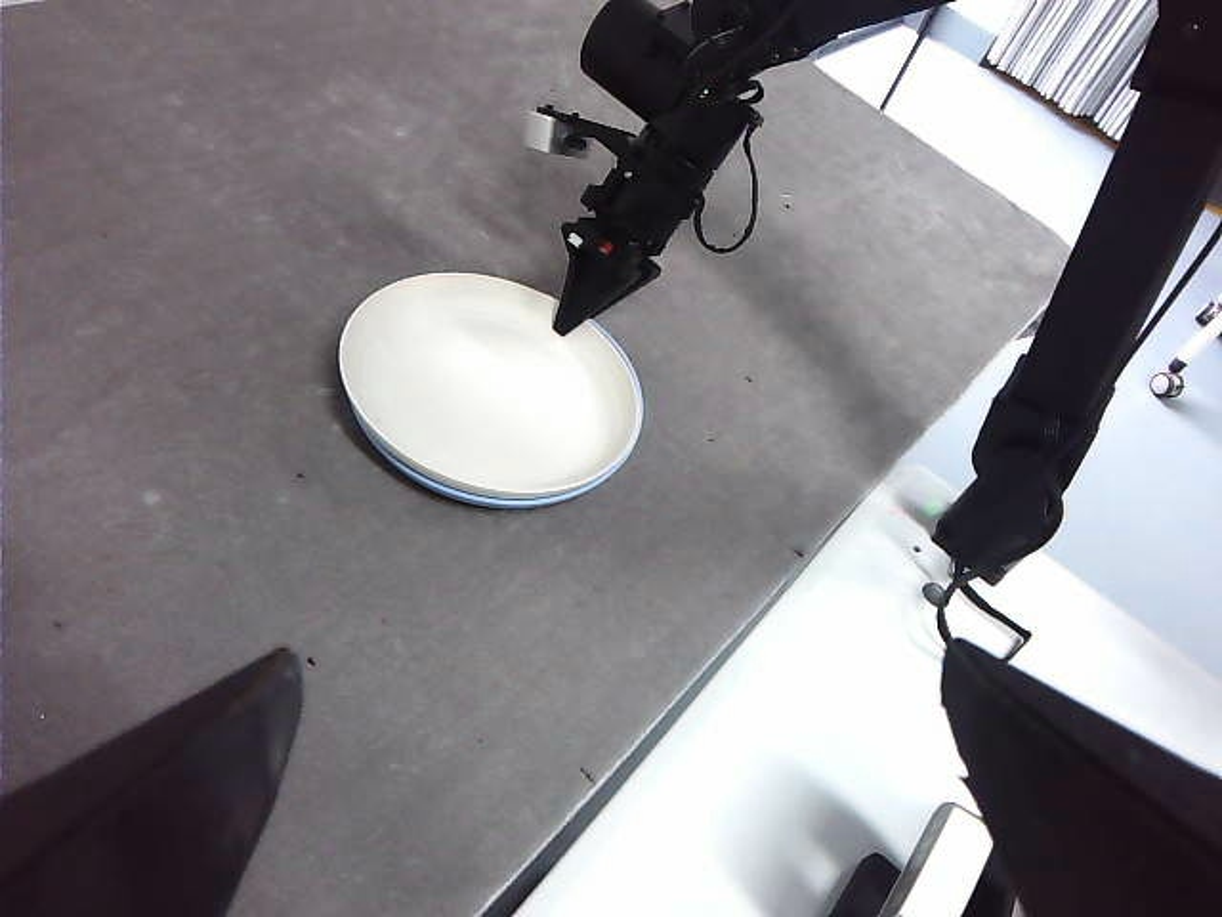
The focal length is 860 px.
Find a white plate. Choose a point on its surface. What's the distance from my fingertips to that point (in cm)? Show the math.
Where the fingertips would meet: pixel (632, 667), depth: about 12.3 cm
White plate: pixel (487, 371), depth: about 60.8 cm
Ahead = object depth - fingertip depth = 60.8 - 12.3 = 48.5 cm
Right of the fingertips: about -9.8 cm
Down from the fingertips: about -9.1 cm
Distance = sqrt(ahead^2 + right^2 + down^2) = sqrt(48.5^2 + (-9.8)^2 + (-9.1)^2) = 50.3 cm
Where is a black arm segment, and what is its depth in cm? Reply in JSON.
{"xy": [1070, 344], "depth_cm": 51.9}
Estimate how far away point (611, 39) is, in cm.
52.6
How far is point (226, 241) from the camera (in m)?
0.630
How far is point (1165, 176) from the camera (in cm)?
46.5
